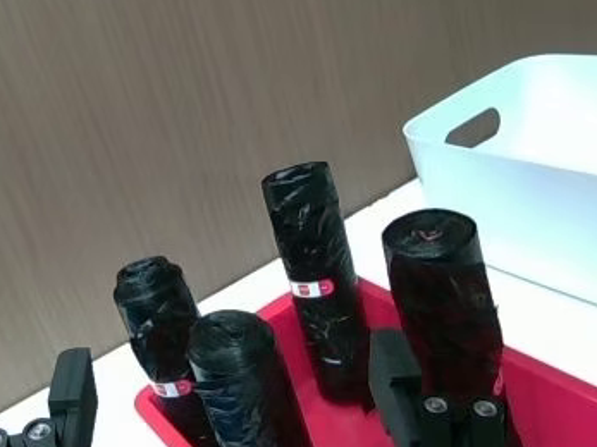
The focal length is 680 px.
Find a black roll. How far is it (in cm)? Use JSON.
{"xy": [245, 389], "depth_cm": 29.4}
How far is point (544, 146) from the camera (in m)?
0.661
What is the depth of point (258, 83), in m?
0.632
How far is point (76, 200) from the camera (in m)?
0.573
